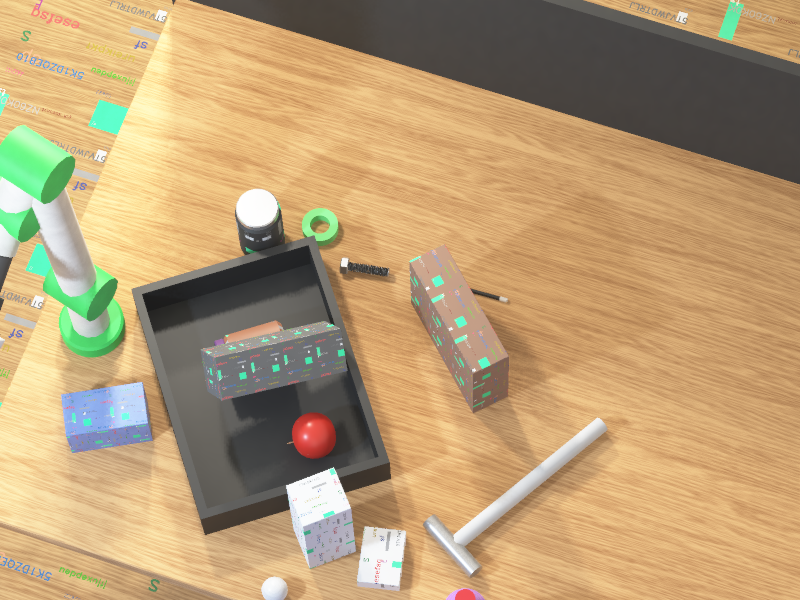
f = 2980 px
**Question:** How far away from the viewer does point (275, 342) sit?
**Answer:** 4.52 m or so.

**Question:** Guess how far point (323, 273) is from the lens.
**Answer:** Roughly 4.66 m.

**Question:** depth from camera for the box seen at (106, 417)
**Answer:** Its depth is about 4.57 m.

**Question:** What distance separates the bolt seen at (362, 268) from the camera?
**Answer:** It's roughly 4.73 m from the lens.

**Question:** Estimate the distance between the camera and point (487, 219).
**Answer:** It's 4.77 m away.

